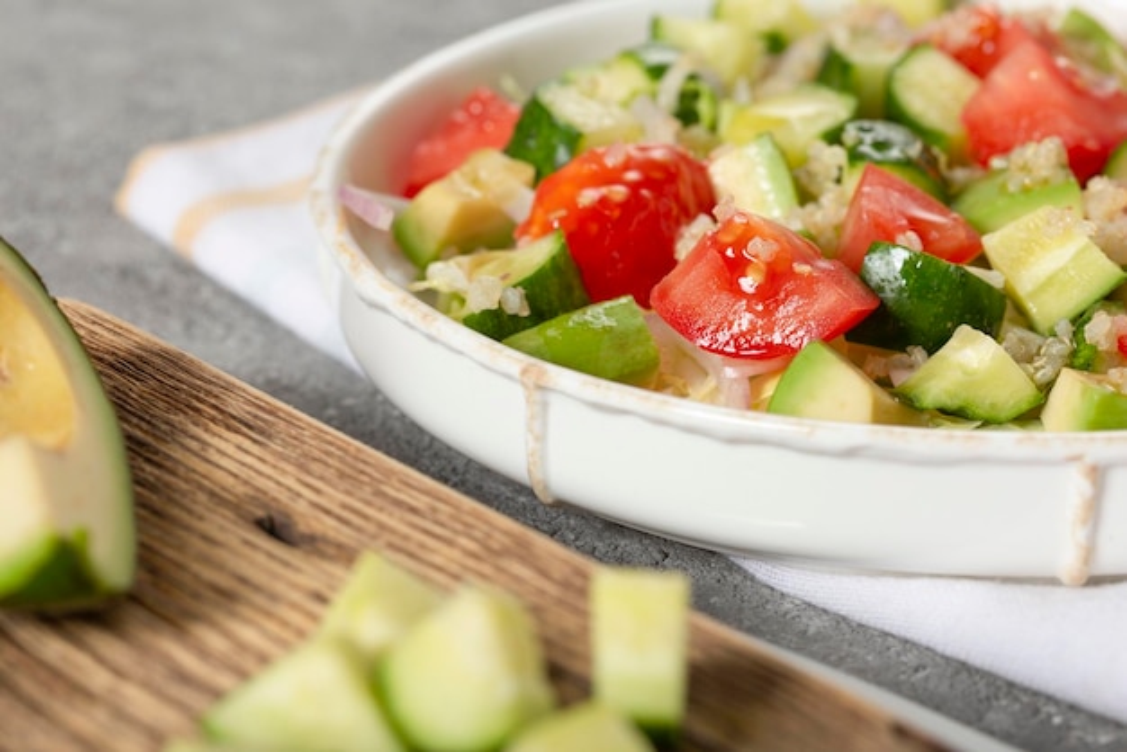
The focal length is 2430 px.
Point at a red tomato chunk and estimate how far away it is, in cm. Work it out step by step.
Pixel: (760, 292)
Edges: (654, 288), (879, 299)
Size in the image = √((879 - 654)² + (299 - 288)²) = 225 px
Actual size ≈ 4.0 cm
Depth = focal length · actual size / size in the image = 2430 · 4.0 / 225 = 43.2 cm
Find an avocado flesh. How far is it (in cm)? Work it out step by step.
Pixel: (836, 391)
Edges: (782, 376), (926, 418)
Size in the image = √((926 - 782)² + (418 - 376)²) = 150 px
Actual size ≈ 2.5 cm
Depth = focal length · actual size / size in the image = 2430 · 2.5 / 150 = 40.5 cm
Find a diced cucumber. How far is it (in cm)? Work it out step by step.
Pixel: (641, 646)
Edges: (631, 569), (656, 740)
Size in the image = √((656 - 631)² + (740 - 569)²) = 173 px
Actual size ≈ 2.5 cm
Depth = focal length · actual size / size in the image = 2430 · 2.5 / 173 = 35.1 cm
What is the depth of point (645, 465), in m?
0.413
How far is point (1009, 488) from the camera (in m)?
0.398
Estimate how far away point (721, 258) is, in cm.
43.4
